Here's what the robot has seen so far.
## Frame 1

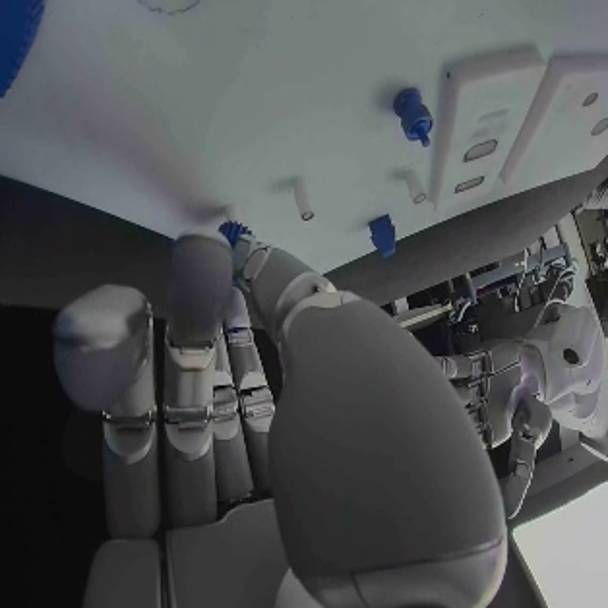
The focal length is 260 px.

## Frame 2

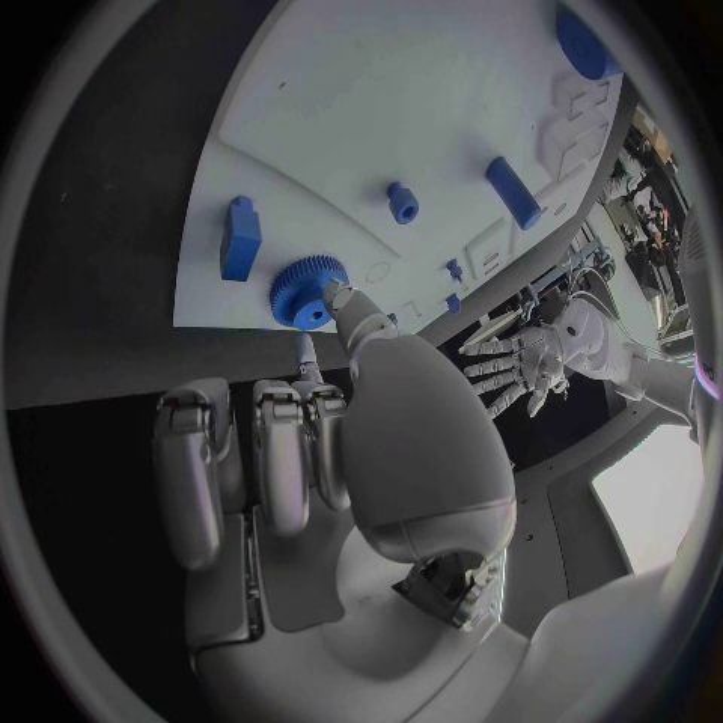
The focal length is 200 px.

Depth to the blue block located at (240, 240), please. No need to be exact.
~6 centimeters
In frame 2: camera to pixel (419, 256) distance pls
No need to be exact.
~15 centimeters
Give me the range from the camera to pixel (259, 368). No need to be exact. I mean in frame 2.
~23 centimeters
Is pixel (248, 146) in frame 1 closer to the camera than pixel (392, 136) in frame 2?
Nope
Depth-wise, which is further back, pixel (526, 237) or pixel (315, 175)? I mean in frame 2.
Pixel (526, 237)
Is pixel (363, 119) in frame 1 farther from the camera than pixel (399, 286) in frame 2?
Nope
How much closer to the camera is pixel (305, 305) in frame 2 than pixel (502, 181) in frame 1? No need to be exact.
5 centimeters
